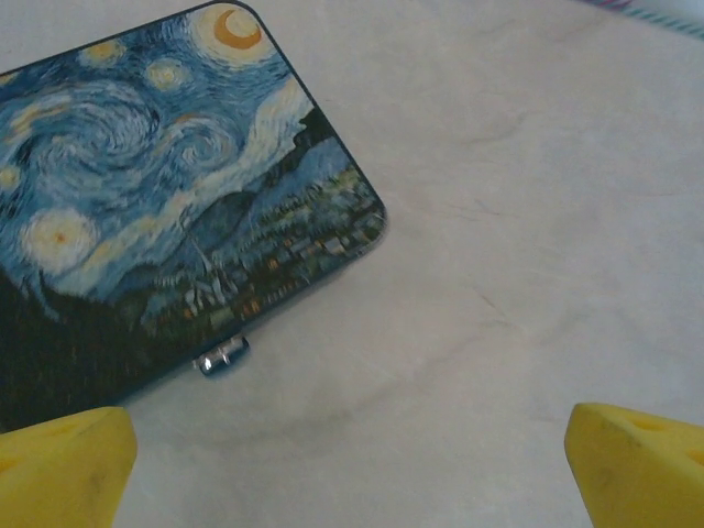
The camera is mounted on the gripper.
**Question:** In this picture, how far from the camera is the surface at (67,464)?
**Answer:** 7.3 cm

**Question:** Where along the depth axis is the surface at (18,199), counting from the camera?
**Answer:** 15.0 cm

**Question:** Depth estimate for the surface at (668,454), please.
**Answer:** 6.7 cm

**Question:** At what distance from the camera does the surface at (415,436) appear?
**Answer:** 23.4 cm

**Question:** how far away is the surface at (151,172) from the camera in this shot
**Answer:** 16.2 cm

